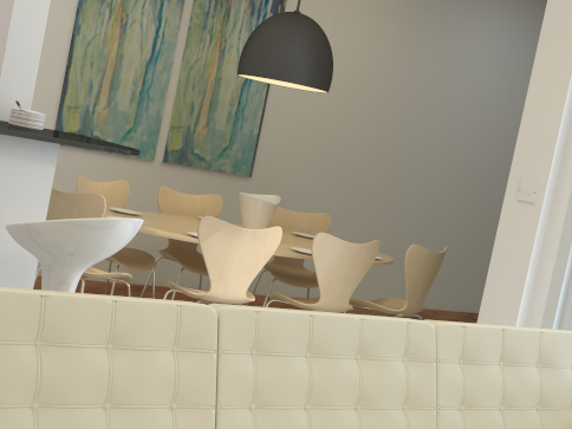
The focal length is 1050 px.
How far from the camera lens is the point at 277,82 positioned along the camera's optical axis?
6863mm

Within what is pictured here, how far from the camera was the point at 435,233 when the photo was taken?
9599mm

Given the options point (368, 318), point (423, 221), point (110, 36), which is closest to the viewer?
point (368, 318)

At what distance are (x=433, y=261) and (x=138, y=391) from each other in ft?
14.1

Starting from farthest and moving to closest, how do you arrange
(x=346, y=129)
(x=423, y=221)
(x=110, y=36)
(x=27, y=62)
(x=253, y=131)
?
(x=423, y=221) → (x=346, y=129) → (x=253, y=131) → (x=110, y=36) → (x=27, y=62)

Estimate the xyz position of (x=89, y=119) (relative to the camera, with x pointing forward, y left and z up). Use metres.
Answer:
(7.25, 1.38, 0.66)

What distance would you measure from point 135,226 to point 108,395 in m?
1.11

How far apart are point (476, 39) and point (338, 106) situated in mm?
1671

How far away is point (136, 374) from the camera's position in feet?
7.94

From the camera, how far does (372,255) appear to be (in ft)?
20.2

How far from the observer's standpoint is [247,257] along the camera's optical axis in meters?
5.59

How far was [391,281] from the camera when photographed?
9372mm

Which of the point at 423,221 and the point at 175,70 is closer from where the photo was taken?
the point at 175,70

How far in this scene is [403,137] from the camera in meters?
9.14

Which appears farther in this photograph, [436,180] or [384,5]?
[436,180]

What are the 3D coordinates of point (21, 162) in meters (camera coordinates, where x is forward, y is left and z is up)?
(3.70, 0.95, 0.19)

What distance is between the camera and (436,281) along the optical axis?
31.9 ft

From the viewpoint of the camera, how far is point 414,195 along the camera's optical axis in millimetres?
9344

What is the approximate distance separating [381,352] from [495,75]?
282 inches

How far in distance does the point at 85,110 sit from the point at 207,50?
42.6 inches

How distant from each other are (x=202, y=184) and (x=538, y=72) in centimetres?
310

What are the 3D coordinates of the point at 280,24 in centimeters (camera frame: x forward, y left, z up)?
(636, 3, 116)

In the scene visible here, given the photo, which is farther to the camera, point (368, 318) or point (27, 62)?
point (27, 62)
